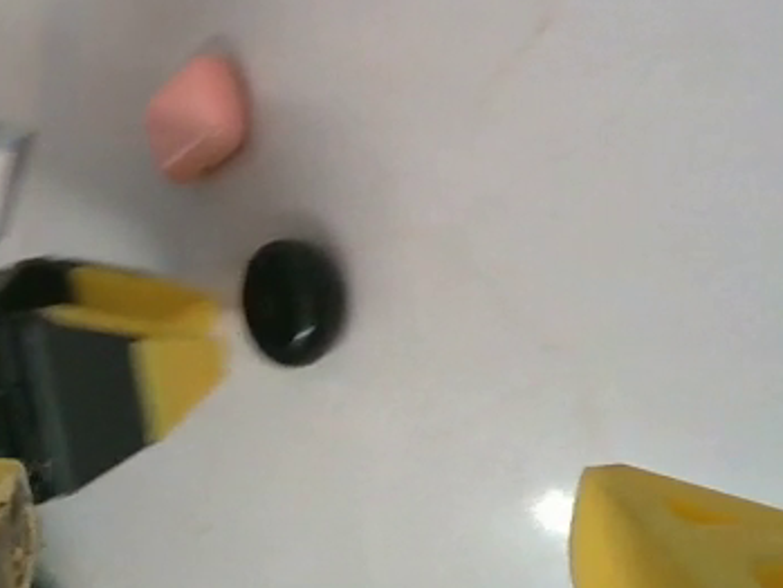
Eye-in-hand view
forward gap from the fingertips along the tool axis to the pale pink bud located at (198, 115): 27.5cm
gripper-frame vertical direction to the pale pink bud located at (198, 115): down
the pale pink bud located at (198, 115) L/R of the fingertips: left
